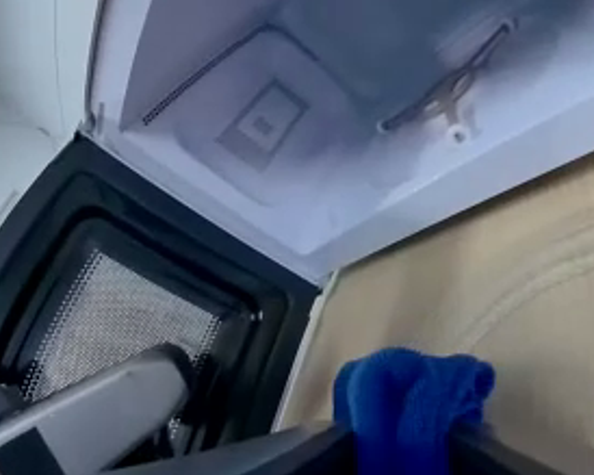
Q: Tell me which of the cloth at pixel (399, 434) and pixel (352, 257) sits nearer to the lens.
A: The cloth at pixel (399, 434) is nearer.
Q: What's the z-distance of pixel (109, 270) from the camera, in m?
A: It's roughly 0.246m from the lens.
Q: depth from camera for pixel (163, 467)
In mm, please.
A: It's roughly 69mm from the lens.
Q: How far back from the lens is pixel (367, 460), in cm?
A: That's 8.7cm.
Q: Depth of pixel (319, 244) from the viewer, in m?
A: 0.274m, roughly.
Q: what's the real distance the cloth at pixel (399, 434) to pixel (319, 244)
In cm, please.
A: About 19.8cm apart.
